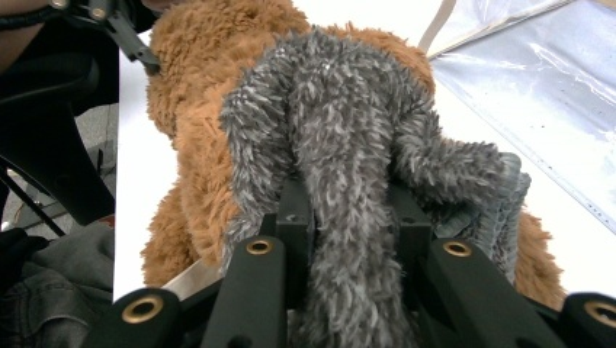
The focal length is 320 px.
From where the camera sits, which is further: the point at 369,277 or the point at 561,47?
the point at 561,47

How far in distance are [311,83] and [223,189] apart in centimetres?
6.4

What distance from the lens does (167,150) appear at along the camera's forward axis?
0.974 ft

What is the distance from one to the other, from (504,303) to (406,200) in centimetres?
3.4

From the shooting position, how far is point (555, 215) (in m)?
0.196

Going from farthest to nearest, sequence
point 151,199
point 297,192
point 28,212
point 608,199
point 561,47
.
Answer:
point 28,212 > point 561,47 > point 151,199 > point 608,199 > point 297,192

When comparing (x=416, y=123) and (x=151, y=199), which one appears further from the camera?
(x=151, y=199)

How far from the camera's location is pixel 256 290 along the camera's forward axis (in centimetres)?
5.7

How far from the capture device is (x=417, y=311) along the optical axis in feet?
0.230

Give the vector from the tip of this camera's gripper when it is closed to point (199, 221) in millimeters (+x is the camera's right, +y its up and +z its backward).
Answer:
(-57, -14, -29)

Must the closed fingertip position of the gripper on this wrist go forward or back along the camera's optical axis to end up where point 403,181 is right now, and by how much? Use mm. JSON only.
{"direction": "back", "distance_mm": 21}

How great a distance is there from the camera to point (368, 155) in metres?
0.080

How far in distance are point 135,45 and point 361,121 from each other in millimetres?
177

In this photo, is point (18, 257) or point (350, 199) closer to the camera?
point (350, 199)

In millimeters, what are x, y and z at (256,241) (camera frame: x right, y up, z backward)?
(-12, -15, -71)

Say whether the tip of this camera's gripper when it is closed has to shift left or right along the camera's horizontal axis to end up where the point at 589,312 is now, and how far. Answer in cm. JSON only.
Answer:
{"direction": "right", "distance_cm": 4.0}

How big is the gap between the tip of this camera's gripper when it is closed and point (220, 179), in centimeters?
5.3

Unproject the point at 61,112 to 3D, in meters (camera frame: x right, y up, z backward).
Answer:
(-0.305, 0.077, -0.388)

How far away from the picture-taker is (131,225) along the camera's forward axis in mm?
249

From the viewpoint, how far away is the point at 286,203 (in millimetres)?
82

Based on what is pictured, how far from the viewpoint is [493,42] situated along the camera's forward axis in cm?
31.1

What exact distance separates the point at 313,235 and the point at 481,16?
377mm

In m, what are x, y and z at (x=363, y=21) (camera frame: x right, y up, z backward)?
(0.067, 0.184, -0.377)

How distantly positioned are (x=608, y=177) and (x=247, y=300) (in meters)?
0.256

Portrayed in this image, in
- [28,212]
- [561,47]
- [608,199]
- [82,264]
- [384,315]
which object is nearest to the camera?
[384,315]

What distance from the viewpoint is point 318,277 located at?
0.070 meters

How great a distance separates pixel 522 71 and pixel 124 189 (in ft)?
1.206
